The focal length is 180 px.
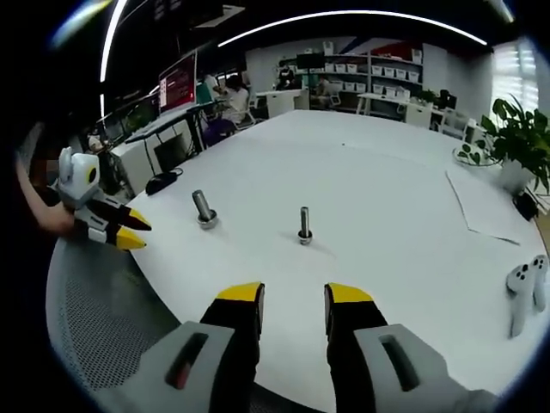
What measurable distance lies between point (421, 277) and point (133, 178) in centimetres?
261.3

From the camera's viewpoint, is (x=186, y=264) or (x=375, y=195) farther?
(x=375, y=195)

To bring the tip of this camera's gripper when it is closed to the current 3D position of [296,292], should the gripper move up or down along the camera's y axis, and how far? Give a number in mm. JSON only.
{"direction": "down", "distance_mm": 46}

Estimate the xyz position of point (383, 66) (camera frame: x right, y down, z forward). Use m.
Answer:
(3.032, -4.295, 3.744)

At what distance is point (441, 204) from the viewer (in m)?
0.28

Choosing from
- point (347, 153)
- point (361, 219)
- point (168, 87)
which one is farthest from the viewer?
point (168, 87)

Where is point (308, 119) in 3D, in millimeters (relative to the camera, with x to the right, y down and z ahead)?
(118, -452, 870)

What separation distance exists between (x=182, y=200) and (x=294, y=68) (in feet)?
17.61

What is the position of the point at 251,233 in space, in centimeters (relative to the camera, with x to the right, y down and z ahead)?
(-5.3, 4.3, 27.8)

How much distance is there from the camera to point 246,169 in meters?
0.46

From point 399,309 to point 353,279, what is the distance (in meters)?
0.07

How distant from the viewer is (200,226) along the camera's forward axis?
0.989ft

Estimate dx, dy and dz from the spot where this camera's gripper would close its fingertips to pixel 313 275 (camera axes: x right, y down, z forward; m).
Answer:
(0.023, 0.031, 0.083)

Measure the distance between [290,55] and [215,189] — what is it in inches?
235.07

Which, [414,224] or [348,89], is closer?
[414,224]

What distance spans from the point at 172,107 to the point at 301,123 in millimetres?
641

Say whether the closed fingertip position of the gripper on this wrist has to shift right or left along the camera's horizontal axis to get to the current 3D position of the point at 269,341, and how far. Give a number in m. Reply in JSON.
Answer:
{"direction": "left", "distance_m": 0.028}

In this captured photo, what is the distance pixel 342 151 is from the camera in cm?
49.2

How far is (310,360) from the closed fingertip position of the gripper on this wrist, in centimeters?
9.8

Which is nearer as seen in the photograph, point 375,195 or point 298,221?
point 298,221

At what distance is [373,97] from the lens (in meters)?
2.46

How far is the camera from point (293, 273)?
0.711 ft

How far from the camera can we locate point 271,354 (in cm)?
13.8

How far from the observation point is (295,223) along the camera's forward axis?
0.29 m

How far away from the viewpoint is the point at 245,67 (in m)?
4.63

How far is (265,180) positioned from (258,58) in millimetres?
6264

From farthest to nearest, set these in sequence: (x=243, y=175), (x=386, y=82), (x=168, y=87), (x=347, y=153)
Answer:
(x=386, y=82)
(x=168, y=87)
(x=347, y=153)
(x=243, y=175)
